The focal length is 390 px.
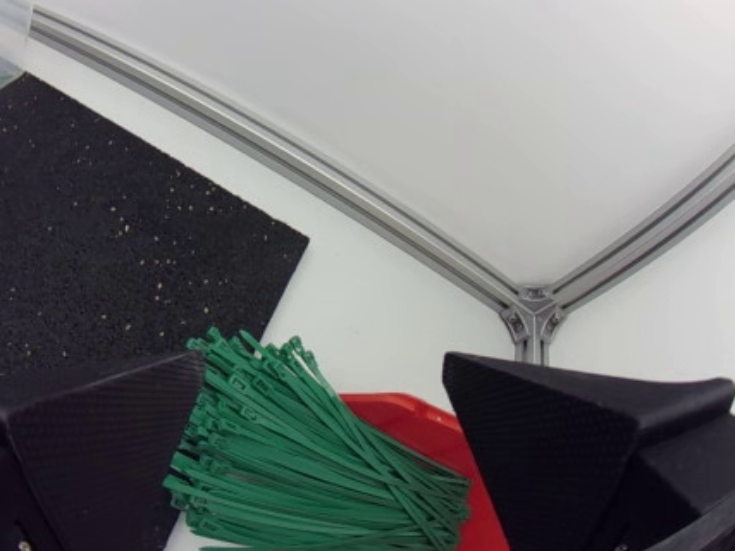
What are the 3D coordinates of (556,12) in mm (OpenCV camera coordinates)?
(204, -264, 301)

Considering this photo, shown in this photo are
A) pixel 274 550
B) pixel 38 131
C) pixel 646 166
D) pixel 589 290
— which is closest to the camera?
pixel 274 550

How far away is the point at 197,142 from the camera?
1.459ft

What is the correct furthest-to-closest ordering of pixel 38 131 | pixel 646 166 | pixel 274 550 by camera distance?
1. pixel 646 166
2. pixel 38 131
3. pixel 274 550

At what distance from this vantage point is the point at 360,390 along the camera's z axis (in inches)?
15.74

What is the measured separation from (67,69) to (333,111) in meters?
0.401

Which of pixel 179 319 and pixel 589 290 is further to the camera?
pixel 589 290

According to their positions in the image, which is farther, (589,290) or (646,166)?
(589,290)

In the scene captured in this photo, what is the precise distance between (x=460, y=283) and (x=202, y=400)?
42.1cm

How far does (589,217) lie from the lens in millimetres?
473

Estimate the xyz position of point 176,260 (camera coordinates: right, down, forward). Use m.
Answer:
(-0.184, -0.013, 0.347)

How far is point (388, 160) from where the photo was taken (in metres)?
0.497

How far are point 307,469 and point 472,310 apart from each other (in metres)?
0.373

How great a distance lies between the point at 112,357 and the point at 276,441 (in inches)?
6.27

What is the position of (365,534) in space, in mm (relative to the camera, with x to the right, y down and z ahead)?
(4, 213, 271)

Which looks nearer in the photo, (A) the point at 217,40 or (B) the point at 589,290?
(A) the point at 217,40

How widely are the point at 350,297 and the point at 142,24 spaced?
1.561ft

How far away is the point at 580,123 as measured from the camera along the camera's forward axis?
385 mm

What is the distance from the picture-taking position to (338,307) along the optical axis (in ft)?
1.437

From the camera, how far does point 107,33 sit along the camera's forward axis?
1.312 ft

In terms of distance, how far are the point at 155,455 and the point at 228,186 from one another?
0.413 meters

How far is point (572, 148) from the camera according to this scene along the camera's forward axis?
41.2 centimetres

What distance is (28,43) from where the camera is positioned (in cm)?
35.6
